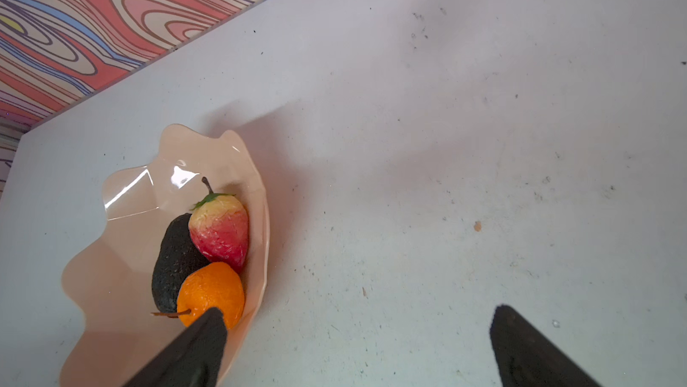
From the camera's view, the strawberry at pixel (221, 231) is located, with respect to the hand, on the left.
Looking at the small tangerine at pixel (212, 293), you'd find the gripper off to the right in this shot.
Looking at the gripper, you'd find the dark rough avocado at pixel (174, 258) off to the left in this shot.
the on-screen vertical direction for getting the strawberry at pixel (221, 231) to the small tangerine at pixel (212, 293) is down
